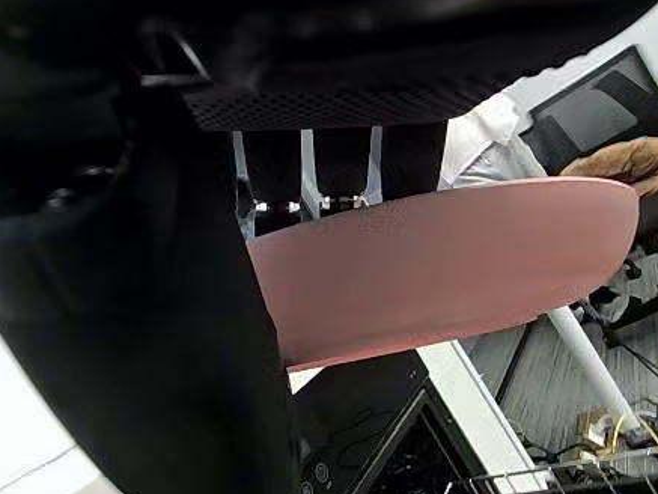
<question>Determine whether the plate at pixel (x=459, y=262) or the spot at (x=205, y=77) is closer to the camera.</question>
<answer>the spot at (x=205, y=77)</answer>
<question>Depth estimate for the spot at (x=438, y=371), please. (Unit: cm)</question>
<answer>59.5cm</answer>
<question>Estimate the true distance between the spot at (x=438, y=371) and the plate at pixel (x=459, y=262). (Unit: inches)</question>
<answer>21.4in</answer>
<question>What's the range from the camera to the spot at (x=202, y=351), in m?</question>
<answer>0.059m</answer>
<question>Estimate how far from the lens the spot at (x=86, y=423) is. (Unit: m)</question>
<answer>0.060m</answer>
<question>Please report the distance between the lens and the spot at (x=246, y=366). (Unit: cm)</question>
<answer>6.6cm</answer>
